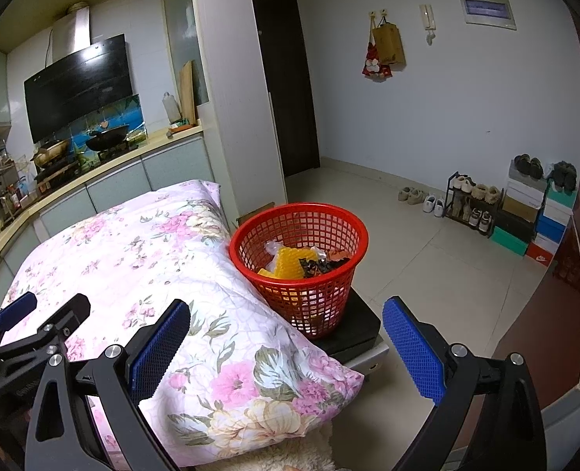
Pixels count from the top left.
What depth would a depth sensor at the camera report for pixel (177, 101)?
Approximately 146.3 cm.
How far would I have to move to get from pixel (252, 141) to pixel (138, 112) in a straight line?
Approximately 103.6 cm.
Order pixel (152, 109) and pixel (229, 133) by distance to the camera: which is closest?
Pixel (229, 133).
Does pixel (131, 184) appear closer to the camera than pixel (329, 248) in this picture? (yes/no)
No.
